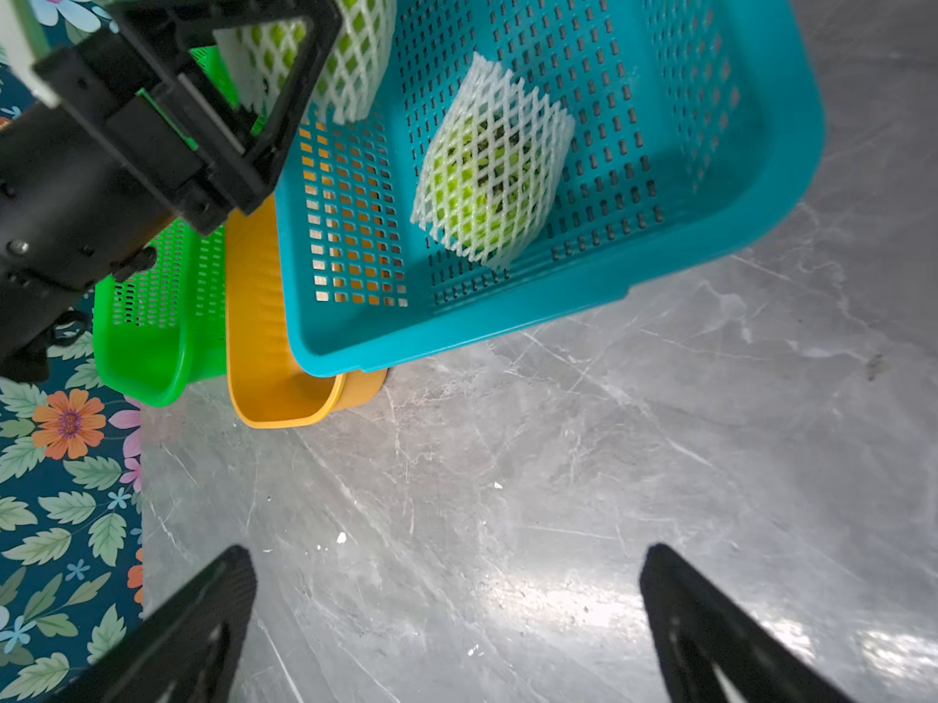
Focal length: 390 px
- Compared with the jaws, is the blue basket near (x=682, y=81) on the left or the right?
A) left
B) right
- B
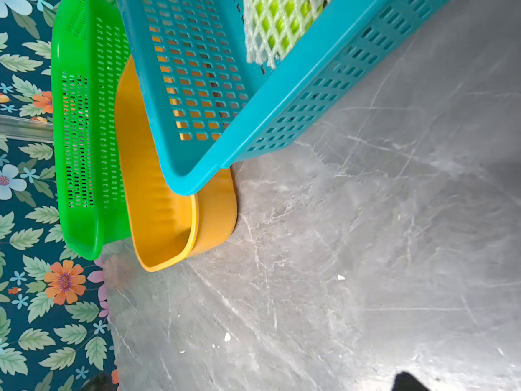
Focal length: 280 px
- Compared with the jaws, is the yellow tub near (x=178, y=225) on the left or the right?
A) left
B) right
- A
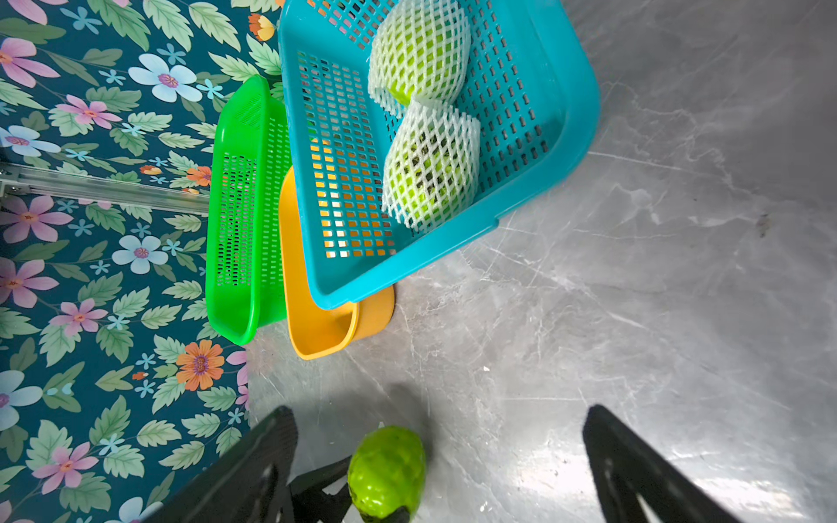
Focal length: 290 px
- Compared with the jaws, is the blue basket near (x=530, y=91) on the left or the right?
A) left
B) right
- B
